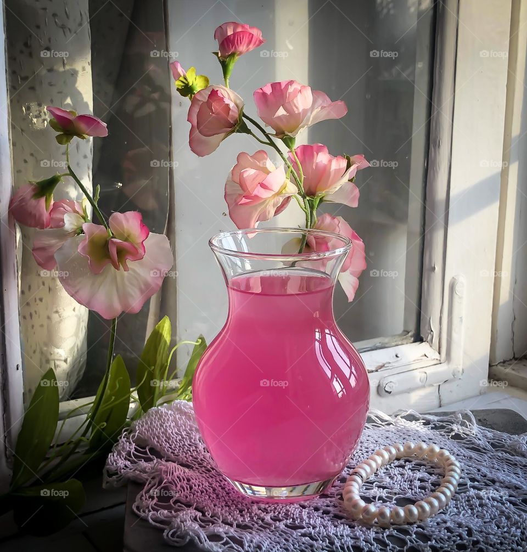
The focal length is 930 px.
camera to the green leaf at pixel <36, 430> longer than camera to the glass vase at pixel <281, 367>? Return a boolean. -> true
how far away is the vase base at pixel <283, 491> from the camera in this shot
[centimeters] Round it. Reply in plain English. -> From where the picture was taken, the vase base at pixel <283, 491> is about 54 cm away.
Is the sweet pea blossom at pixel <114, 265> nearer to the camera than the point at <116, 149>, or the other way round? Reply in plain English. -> Measured from the camera, the closer of the point at <116, 149> and the sweet pea blossom at pixel <114, 265> is the sweet pea blossom at pixel <114, 265>.
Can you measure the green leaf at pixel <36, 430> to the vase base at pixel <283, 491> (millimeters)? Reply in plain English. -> The segment joining the green leaf at pixel <36, 430> and the vase base at pixel <283, 491> has a length of 184 mm.
